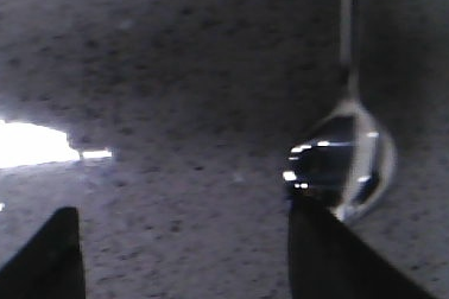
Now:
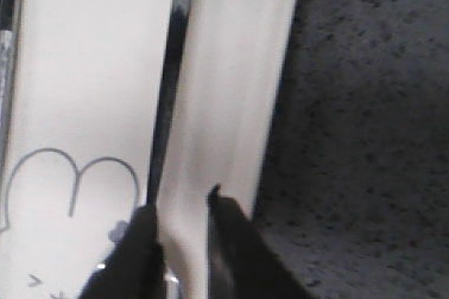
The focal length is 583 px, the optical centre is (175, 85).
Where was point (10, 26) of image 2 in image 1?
out of view
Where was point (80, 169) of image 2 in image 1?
out of view
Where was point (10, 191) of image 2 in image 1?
out of view
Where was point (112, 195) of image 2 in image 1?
out of view
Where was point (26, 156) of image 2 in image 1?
out of view
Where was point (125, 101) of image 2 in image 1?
out of view
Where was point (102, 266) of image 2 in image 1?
on the gripper
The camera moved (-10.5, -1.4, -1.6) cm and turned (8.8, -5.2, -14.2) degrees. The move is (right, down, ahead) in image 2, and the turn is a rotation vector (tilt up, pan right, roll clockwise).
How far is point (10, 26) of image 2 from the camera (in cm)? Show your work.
Same point in image 1: out of view, so can't triangulate
Estimated depth: about 20.9 cm
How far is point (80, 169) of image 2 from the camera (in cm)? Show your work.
Same point in image 1: out of view, so can't triangulate
Estimated depth: about 21.0 cm
